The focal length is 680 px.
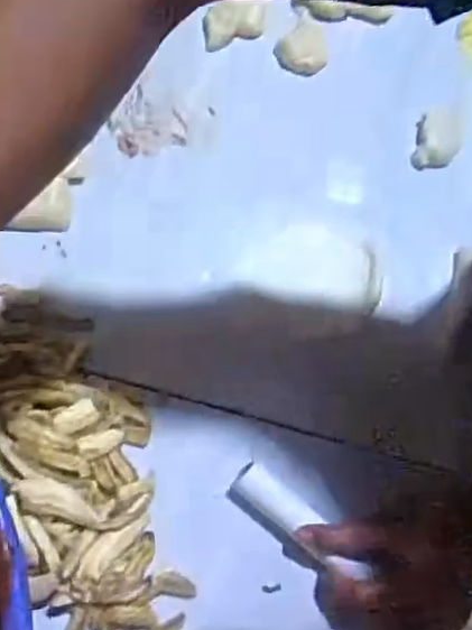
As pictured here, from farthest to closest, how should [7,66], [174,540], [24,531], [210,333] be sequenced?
1. [210,333]
2. [174,540]
3. [24,531]
4. [7,66]

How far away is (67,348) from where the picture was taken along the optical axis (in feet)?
1.744

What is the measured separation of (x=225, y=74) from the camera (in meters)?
0.592

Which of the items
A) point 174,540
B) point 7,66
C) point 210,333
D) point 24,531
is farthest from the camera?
point 210,333

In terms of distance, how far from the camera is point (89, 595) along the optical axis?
466 mm

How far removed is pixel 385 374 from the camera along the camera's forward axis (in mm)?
568

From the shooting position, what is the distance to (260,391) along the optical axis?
1.833 ft

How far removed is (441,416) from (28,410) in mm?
326

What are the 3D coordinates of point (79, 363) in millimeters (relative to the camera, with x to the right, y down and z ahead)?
(-125, 39, 530)

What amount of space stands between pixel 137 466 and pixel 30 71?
0.328 meters

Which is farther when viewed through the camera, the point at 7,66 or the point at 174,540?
the point at 174,540

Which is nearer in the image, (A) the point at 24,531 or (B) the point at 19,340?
(A) the point at 24,531

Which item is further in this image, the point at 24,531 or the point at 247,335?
the point at 247,335

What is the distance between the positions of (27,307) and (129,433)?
13.0 centimetres

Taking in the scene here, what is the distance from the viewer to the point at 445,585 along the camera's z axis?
1.637ft

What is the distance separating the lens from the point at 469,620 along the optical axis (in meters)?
0.487

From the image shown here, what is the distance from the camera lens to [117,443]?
0.511m

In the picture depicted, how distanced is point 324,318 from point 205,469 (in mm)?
161

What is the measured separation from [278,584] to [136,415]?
164mm

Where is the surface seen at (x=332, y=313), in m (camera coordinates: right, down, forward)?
(0.082, -0.002, 0.580)

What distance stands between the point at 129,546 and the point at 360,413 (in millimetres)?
211

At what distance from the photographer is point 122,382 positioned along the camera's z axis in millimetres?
535

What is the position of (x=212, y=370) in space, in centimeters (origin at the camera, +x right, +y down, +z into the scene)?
(-2.0, 4.6, 55.7)
